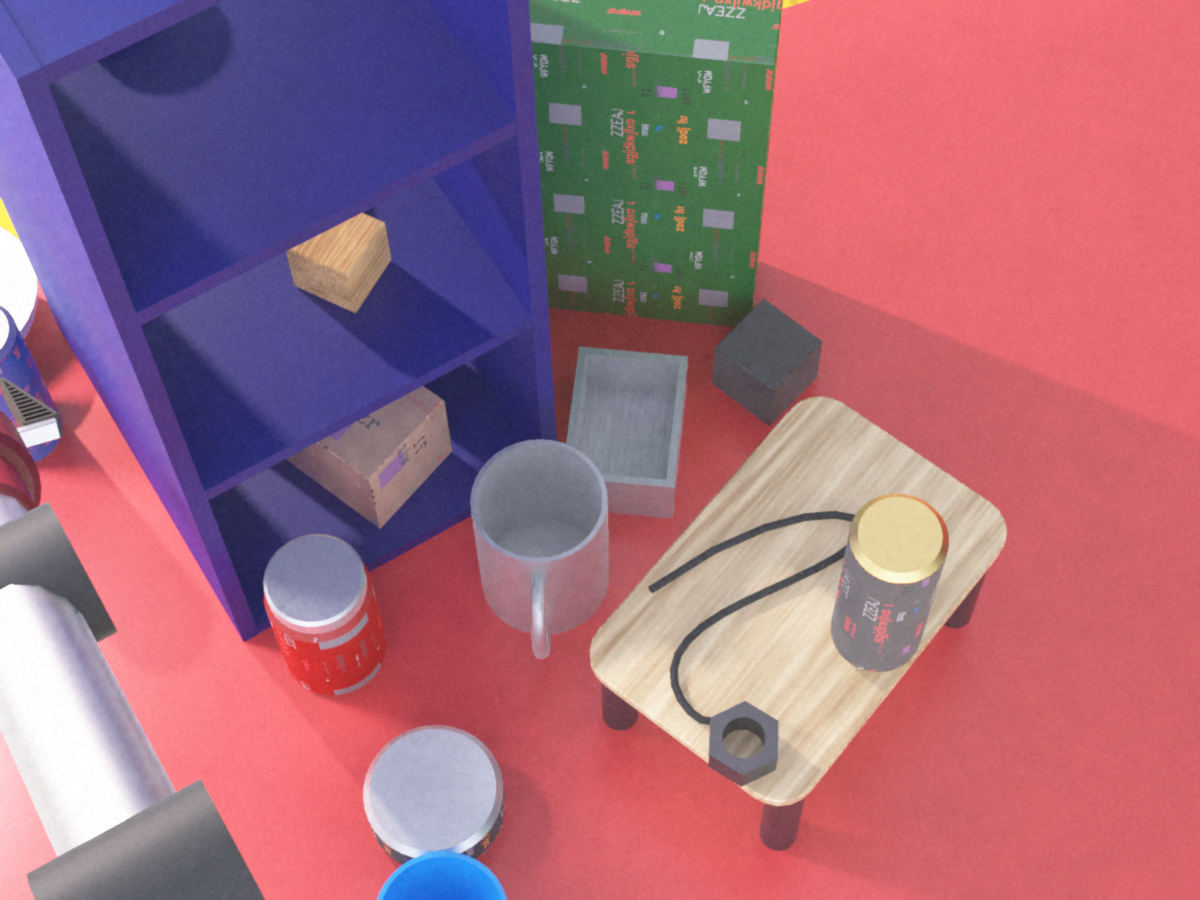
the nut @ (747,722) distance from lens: 1.25m.
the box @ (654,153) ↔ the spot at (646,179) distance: 0.03m.
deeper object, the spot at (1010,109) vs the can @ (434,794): The spot at (1010,109).
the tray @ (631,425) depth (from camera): 1.48m.
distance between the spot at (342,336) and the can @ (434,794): 0.28m.
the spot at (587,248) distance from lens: 1.45m.
